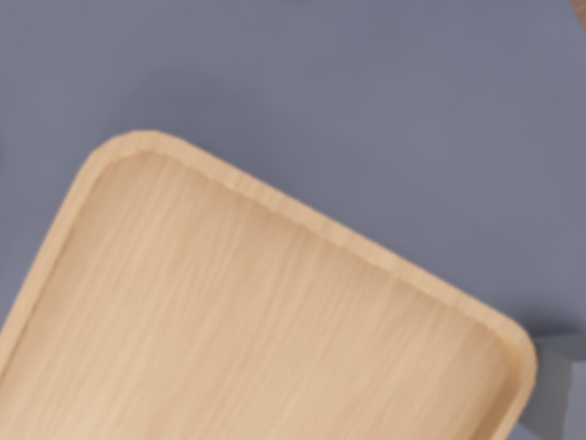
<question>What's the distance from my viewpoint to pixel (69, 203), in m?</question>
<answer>0.246 m</answer>
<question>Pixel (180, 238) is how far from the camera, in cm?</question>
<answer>27.2 cm</answer>
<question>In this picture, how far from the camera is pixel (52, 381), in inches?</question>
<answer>10.5 in</answer>
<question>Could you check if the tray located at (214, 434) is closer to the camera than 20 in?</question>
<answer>yes</answer>
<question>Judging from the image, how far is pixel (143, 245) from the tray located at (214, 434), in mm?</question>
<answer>94 mm</answer>
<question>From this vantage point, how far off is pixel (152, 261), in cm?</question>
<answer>27.0 cm</answer>
